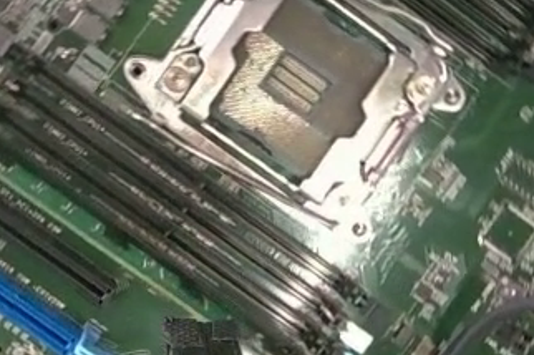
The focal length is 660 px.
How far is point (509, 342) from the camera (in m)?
0.22
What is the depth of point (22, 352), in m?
0.23
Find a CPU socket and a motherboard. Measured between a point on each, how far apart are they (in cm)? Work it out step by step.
CPU socket: pixel (299, 83), depth ~ 22.4 cm
Motherboard: pixel (178, 47), depth ~ 22.1 cm
Offset across the image ~ 4.3 cm
Depth offset = 22.4 - 22.1 = 0.3 cm
Total distance = sqrt(offset across the image**2 + depth offset**2) = sqrt(4.3**2 + 0.3**2) = 4.3 cm
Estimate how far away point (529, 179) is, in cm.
22.8
